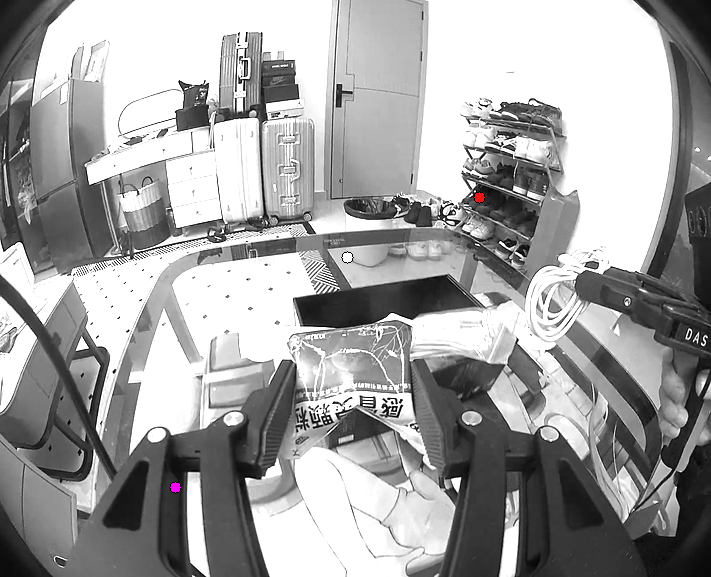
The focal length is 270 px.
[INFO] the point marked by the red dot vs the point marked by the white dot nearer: point marked by the white dot
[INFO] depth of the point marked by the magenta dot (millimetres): 51
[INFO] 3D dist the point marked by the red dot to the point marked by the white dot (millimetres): 1557
